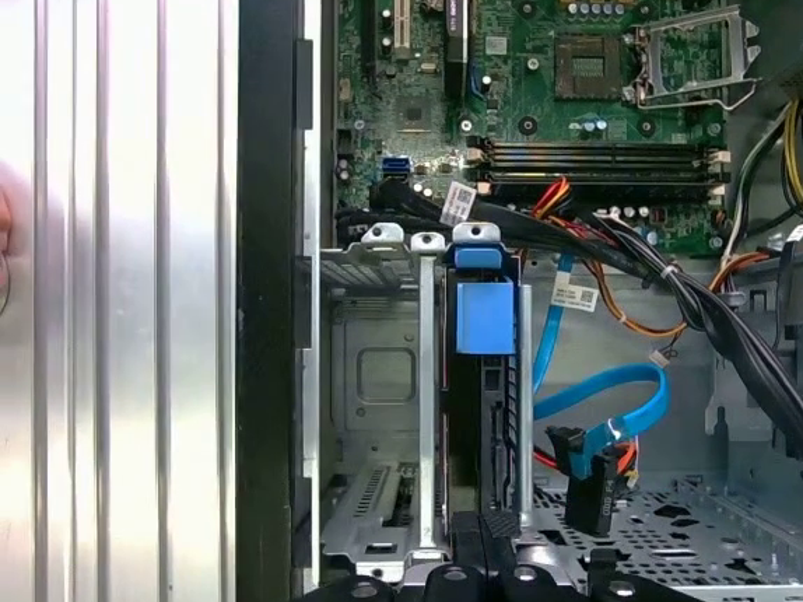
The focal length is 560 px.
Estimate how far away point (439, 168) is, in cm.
34.4
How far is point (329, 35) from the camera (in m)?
0.345
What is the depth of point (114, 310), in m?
0.359
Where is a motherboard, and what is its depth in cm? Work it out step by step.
Pixel: (486, 86)
Edge pixels: (337, 119), (723, 119)
Size in pixels = 723 - 337 = 386 px
Actual size ≈ 24.2 cm
Distance = focal length · actual size / size in pixels = 560 · 24.2 / 386 = 35.1 cm
